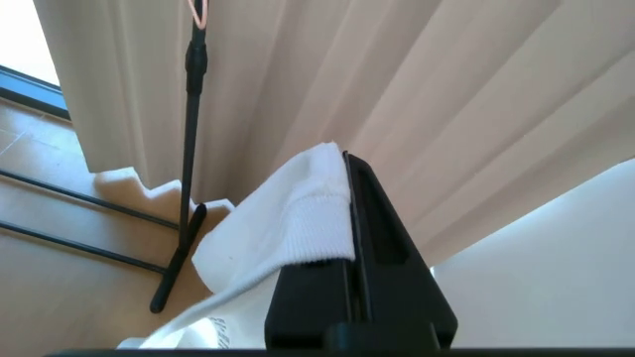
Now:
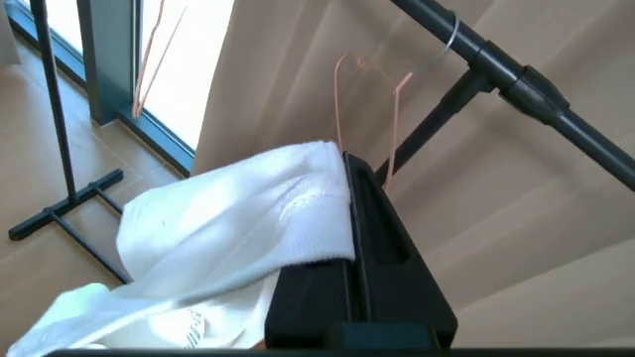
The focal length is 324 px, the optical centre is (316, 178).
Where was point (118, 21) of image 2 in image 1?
out of view
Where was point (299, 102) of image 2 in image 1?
out of view
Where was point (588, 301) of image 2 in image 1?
[464, 46]
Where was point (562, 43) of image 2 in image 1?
out of view
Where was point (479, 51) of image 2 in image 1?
out of view
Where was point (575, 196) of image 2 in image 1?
out of view
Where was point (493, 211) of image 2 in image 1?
out of view
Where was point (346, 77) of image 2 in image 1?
out of view
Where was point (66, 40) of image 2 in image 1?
out of view
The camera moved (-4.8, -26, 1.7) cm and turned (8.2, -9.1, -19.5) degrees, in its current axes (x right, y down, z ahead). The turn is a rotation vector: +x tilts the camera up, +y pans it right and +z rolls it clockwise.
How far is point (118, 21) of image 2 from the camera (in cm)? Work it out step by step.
Same point in image 1: out of view, so can't triangulate
Depth ~ 113.8 cm
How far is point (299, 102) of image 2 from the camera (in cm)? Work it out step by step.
Same point in image 1: out of view, so can't triangulate
Depth ~ 65.6 cm
